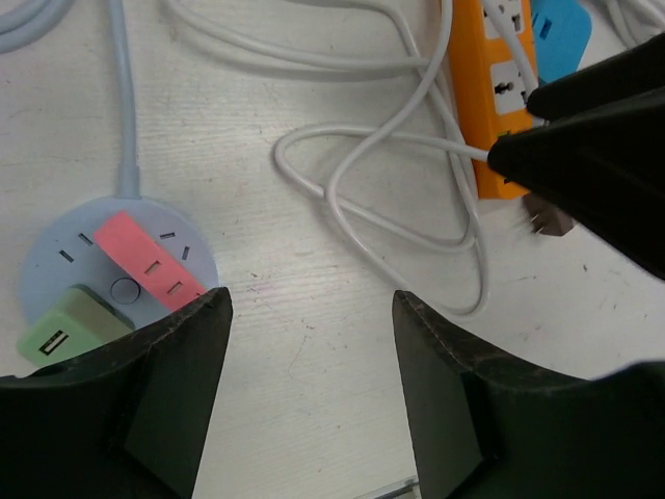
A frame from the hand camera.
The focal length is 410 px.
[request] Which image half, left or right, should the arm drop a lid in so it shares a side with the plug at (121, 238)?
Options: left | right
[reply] left
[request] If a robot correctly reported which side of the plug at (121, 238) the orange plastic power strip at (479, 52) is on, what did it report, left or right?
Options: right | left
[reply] right
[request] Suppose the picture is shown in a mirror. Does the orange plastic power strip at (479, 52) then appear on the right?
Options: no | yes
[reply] no
